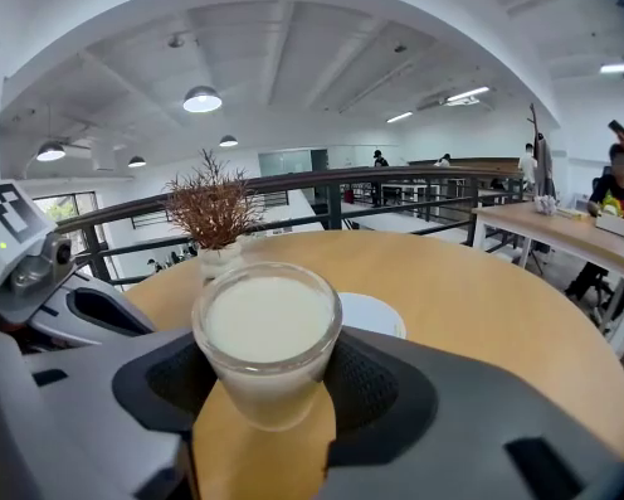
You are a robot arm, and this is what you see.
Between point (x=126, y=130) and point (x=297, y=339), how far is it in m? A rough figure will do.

6.6 m

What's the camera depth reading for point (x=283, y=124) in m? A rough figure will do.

4.9 m

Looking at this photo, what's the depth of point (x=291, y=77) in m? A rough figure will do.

3.5 m

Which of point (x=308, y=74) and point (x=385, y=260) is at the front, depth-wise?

Point (x=385, y=260)

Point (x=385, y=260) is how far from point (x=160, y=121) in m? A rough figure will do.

6.3 m

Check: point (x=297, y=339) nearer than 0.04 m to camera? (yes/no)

No

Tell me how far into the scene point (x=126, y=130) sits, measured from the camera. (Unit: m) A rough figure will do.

3.0 m

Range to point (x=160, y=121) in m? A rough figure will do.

3.5 m

